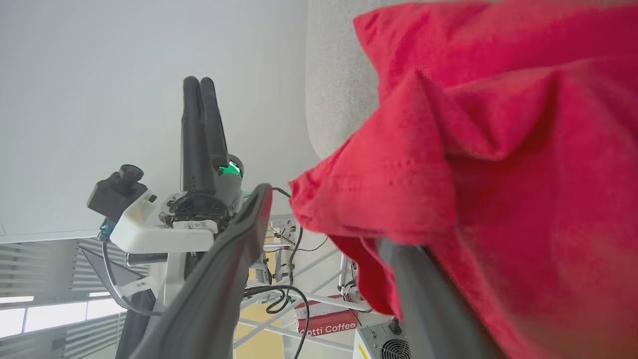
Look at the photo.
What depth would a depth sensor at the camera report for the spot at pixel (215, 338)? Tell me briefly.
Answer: 56 mm from the camera.
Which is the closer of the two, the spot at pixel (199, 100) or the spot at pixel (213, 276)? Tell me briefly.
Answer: The spot at pixel (213, 276) is in front.
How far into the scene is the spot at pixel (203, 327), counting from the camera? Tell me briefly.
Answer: Its depth is about 55 mm.
